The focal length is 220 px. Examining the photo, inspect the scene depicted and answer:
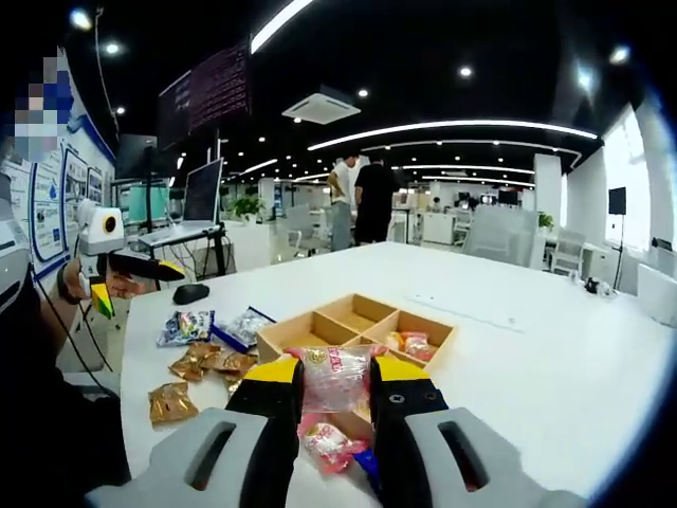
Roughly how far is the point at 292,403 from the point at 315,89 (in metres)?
3.325

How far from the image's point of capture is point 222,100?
559 mm

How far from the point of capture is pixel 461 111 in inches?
112.31

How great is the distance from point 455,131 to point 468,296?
194.24 inches

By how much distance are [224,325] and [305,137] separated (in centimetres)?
538.0

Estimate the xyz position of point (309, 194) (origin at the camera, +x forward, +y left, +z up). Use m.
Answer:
(5.214, 0.664, 1.540)

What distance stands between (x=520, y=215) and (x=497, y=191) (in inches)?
205.57

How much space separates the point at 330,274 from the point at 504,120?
4135 millimetres

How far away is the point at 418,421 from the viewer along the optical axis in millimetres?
50

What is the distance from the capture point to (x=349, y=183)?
309.7 cm

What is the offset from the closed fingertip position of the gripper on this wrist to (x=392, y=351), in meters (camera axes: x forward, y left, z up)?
(0.119, -0.056, -0.058)

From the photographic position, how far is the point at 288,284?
1.929 ft

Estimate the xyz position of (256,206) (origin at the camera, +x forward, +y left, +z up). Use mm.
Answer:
(2087, 801, 510)

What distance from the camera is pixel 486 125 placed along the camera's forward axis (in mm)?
3171

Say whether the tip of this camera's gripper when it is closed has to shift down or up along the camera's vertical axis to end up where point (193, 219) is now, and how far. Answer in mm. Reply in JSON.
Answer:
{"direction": "up", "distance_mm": 213}

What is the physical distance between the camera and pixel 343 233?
129.12 inches

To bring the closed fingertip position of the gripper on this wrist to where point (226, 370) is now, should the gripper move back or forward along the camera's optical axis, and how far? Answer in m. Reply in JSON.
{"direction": "forward", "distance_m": 0.103}

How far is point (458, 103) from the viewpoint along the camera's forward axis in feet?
8.590

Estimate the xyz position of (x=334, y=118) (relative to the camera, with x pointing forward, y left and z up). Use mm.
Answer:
(3233, 35, 2359)

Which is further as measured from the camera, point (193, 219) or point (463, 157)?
point (463, 157)

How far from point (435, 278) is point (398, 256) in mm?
283

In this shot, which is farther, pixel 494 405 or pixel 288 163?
pixel 288 163

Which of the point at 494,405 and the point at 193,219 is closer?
the point at 494,405

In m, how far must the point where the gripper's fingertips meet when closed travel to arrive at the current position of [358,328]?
0.250

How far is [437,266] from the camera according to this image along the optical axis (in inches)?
29.62

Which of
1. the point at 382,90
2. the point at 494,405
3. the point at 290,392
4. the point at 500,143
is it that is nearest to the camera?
the point at 290,392

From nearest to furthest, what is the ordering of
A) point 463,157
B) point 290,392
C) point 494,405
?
point 290,392, point 494,405, point 463,157
